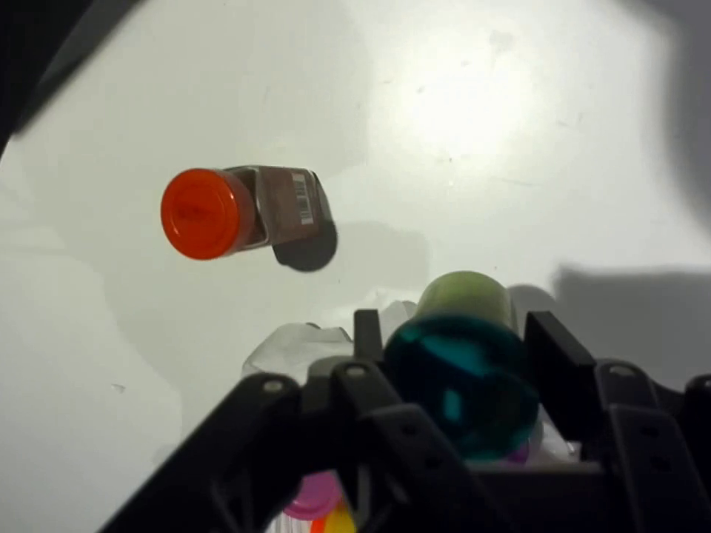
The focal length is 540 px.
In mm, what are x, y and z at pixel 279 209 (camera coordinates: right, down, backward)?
(-40, -30, -289)

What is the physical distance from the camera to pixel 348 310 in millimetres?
356

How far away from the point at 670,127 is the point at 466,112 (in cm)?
10.6

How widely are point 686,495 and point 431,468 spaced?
3.7 cm

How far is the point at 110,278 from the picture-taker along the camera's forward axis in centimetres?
41.6

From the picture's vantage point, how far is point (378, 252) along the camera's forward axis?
34.4 centimetres

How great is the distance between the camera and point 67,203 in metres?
0.42

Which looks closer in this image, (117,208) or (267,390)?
(267,390)

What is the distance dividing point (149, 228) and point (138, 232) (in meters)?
0.01

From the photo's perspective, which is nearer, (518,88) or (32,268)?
(518,88)

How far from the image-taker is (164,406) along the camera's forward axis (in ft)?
1.37

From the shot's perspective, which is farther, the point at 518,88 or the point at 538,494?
the point at 518,88

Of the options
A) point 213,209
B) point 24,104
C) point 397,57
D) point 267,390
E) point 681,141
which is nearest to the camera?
point 267,390

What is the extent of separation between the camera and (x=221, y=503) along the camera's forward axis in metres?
0.09

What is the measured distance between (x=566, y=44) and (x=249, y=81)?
193 millimetres

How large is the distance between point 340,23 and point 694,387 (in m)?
0.29

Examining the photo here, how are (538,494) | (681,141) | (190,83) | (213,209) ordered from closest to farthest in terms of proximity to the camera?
(538,494) < (213,209) < (681,141) < (190,83)

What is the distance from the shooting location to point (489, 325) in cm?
15.5

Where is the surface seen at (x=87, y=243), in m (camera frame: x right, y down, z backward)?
(-0.206, -0.018, -0.419)

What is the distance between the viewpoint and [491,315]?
0.16m

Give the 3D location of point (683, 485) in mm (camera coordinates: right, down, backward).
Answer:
(50, 33, -82)

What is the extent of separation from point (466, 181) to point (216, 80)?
18.0 cm

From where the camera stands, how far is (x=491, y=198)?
31.7 centimetres
